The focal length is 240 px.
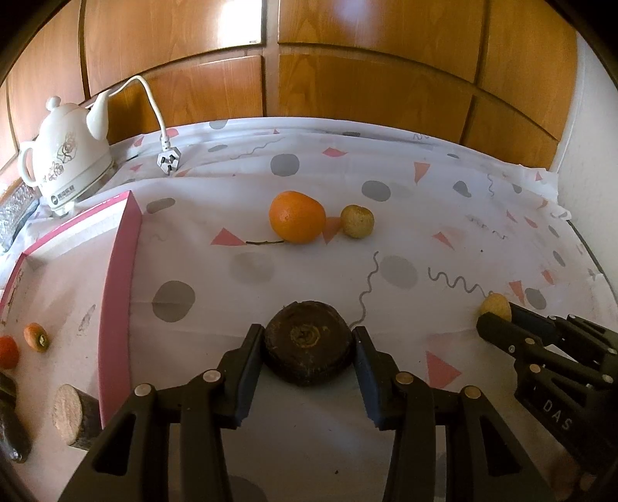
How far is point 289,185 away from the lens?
22.2 centimetres

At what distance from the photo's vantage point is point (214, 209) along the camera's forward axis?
19.0cm

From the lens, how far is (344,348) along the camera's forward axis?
99 mm

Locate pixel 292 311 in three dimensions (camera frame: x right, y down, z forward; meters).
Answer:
(-0.007, 0.020, 0.109)

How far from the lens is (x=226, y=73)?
0.872 feet

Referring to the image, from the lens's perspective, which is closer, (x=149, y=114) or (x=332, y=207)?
(x=332, y=207)

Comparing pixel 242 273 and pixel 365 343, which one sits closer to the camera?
pixel 365 343

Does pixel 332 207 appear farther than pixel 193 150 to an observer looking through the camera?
No

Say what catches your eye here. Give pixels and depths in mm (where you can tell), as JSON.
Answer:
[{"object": "dark brown fruit", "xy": [309, 342], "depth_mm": 100}, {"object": "orange", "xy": [296, 217], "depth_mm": 153}, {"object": "kettle", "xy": [66, 162]}]

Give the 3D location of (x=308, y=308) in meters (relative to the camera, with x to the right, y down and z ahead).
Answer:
(0.001, 0.019, 0.110)

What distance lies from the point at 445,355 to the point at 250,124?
0.373 metres

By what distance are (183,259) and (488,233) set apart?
295 mm

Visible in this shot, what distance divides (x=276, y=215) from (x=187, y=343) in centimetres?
9.8

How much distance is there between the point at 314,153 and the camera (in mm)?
236

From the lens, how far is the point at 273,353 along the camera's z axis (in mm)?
98

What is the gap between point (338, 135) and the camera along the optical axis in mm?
319

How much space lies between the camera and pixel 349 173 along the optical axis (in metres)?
0.241

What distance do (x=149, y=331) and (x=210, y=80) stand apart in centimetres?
38.1
